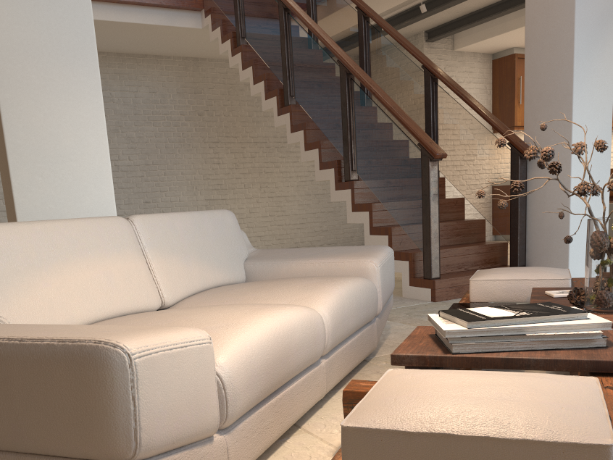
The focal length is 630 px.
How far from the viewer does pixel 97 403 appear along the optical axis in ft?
3.94

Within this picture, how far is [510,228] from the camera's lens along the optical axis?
5.11m

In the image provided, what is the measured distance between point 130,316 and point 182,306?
0.37m

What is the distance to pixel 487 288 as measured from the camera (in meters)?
2.65

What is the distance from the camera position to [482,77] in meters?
10.1

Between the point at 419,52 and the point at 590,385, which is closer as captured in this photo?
the point at 590,385

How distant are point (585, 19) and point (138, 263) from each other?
12.5 ft

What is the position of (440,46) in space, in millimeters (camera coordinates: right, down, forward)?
(1934, -2589, 9645)

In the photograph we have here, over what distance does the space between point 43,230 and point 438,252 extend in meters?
3.16

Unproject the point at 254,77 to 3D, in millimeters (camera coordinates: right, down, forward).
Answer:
(-535, -1544, 6895)

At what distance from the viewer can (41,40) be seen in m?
2.97

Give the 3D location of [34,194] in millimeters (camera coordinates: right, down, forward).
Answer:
(-1234, -155, 2941)

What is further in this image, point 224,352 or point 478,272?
point 478,272

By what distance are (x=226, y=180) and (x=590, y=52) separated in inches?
232

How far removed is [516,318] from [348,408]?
1.89ft

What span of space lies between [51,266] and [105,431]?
96 cm

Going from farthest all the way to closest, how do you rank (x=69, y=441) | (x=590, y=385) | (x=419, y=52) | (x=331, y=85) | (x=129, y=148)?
(x=129, y=148), (x=419, y=52), (x=331, y=85), (x=69, y=441), (x=590, y=385)

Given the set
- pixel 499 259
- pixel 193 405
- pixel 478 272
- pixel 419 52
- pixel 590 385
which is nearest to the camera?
pixel 590 385

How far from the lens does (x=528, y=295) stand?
2597 millimetres

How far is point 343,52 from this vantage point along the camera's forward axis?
5.55 meters

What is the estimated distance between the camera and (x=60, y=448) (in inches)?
49.1

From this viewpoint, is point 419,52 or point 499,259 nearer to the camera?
point 499,259

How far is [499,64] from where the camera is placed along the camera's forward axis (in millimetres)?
10019
